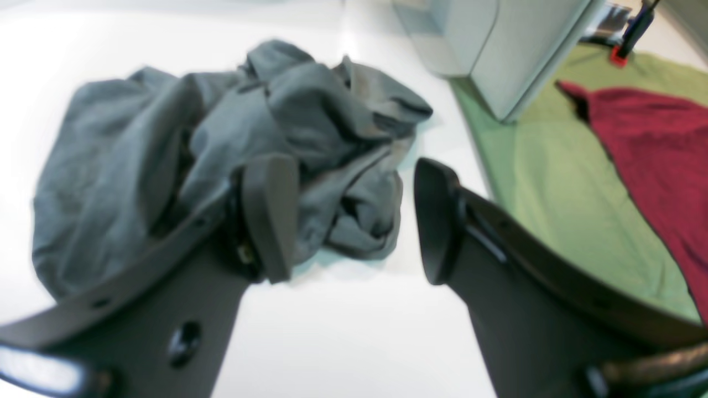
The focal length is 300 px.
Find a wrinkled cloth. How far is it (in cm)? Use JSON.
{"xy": [161, 131], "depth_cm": 23.3}
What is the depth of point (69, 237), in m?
0.236
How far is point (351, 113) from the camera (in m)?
0.253
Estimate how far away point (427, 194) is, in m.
0.104
